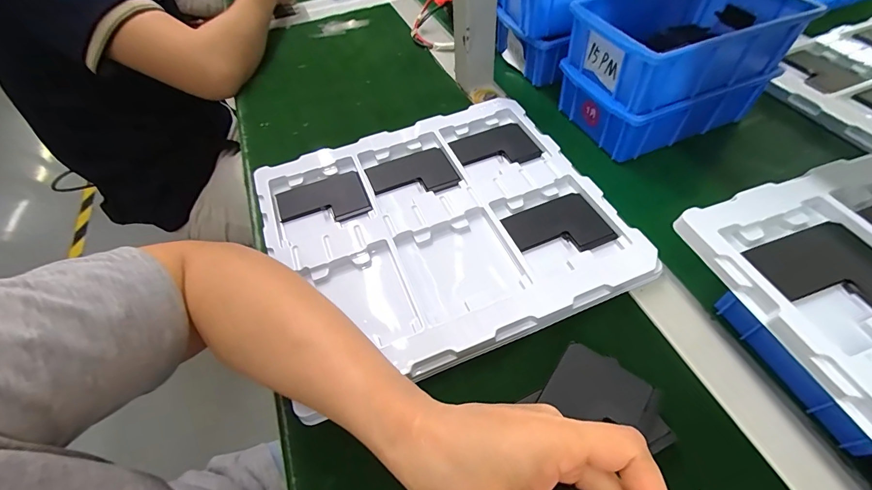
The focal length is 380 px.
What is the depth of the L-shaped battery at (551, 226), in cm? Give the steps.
Edge pixels: (501, 220), (617, 236)
True size ≈ 11.1 cm
Size in pixels = √((617 − 501)² + (236 − 220)²) = 117 px
Distance = focal length × true size / size in pixels = 380 × 11.1 / 117 = 36.1 cm
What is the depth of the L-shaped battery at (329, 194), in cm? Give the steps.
Edge pixels: (279, 216), (364, 189)
True size ≈ 9.5 cm
Size in pixels = √((364 − 279)² + (216 − 189)²) = 89 px
Distance = focal length × true size / size in pixels = 380 × 9.5 / 89 = 40.6 cm
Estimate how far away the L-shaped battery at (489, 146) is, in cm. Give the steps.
Edge pixels: (458, 159), (531, 139)
True size ≈ 8.7 cm
Size in pixels = √((531 − 458)² + (159 − 139)²) = 76 px
Distance = focal length × true size / size in pixels = 380 × 8.7 / 76 = 43.5 cm
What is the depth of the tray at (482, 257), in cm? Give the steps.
Edge pixels: (254, 174), (662, 267)
True size ≈ 41.1 cm
Size in pixels = √((662 − 254)² + (267 − 174)²) = 418 px
Distance = focal length × true size / size in pixels = 380 × 41.1 / 418 = 37.4 cm
